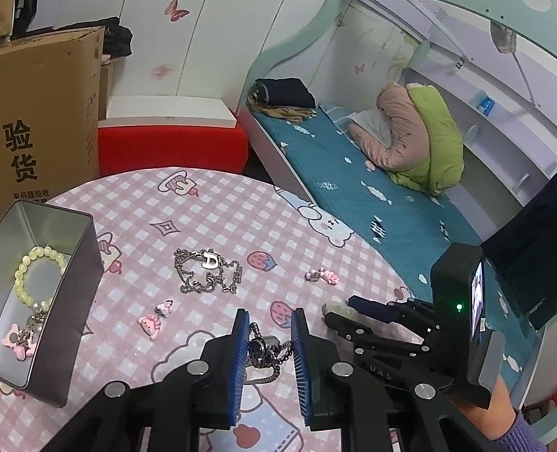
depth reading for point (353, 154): 141.3 cm.
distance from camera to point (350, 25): 133.1 cm.
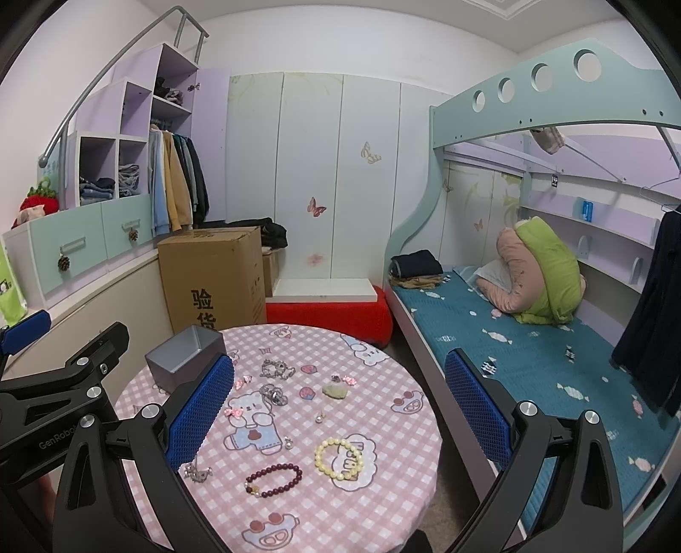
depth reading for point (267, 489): 24.7 cm.
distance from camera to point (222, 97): 129.5 cm.
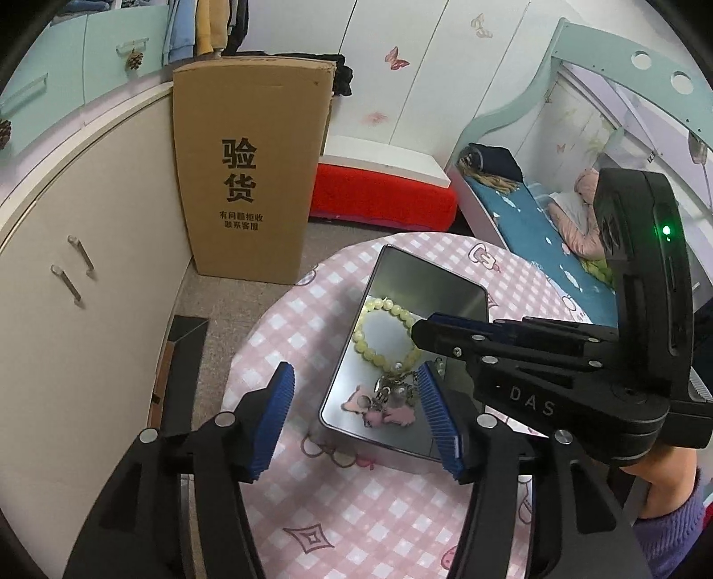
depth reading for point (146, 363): 62.7 cm.
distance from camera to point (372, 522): 14.5 cm.
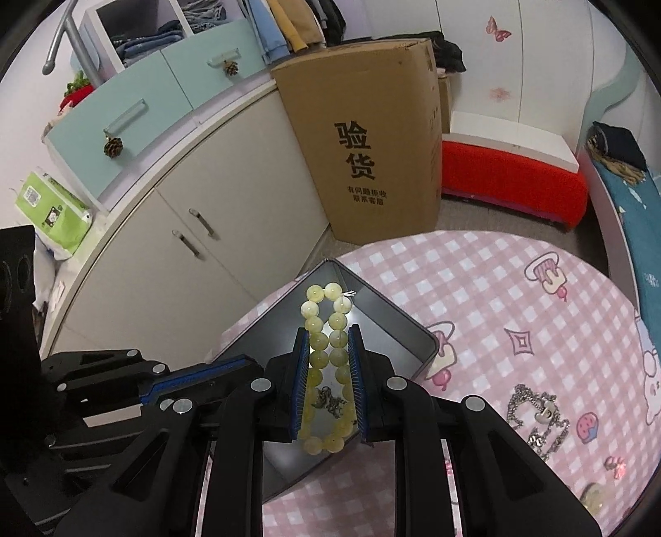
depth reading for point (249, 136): 64.8 cm.
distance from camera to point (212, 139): 55.0 cm.
